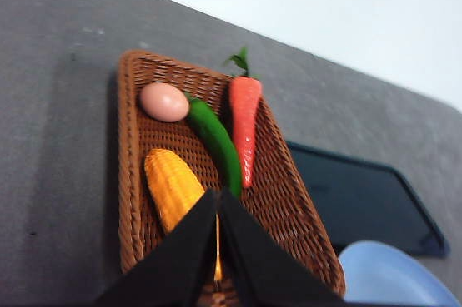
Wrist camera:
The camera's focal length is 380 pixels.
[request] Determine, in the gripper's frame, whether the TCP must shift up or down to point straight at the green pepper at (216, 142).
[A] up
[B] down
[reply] [B] down
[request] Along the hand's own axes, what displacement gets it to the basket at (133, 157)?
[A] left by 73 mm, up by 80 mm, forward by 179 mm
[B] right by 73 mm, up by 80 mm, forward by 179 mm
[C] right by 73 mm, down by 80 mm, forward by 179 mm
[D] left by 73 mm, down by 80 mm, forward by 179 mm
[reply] [D] left by 73 mm, down by 80 mm, forward by 179 mm
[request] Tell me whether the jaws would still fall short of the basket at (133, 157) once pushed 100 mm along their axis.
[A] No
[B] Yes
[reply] [B] Yes
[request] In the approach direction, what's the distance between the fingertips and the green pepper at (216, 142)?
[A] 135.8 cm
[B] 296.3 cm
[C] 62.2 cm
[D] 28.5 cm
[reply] [D] 28.5 cm
